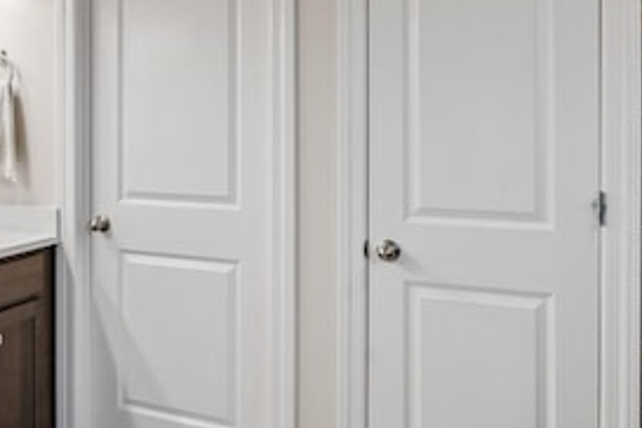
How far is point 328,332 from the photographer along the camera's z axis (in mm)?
2322

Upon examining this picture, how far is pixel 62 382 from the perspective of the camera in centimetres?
259

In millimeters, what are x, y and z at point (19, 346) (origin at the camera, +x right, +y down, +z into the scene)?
(-1063, 477, 2358)

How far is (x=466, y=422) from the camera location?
2.25 meters

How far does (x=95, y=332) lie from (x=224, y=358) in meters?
0.53

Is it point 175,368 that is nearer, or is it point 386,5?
point 386,5

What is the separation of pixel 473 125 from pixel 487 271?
0.42 meters

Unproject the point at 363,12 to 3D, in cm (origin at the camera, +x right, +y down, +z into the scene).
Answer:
(12, -62, 216)

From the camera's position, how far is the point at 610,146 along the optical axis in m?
2.06

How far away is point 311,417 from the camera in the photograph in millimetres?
2368

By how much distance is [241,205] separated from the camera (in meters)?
2.42

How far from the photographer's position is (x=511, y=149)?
2.13 m

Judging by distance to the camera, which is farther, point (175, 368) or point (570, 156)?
point (175, 368)

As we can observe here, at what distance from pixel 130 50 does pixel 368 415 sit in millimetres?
1465

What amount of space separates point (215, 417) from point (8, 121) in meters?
1.34

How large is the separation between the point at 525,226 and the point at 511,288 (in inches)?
7.0

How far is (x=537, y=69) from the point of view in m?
2.09

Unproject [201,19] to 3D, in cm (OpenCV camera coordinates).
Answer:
(-42, -68, 237)

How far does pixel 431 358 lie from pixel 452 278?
9.9 inches

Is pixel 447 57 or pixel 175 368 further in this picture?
pixel 175 368

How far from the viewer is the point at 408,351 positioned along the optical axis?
227 centimetres
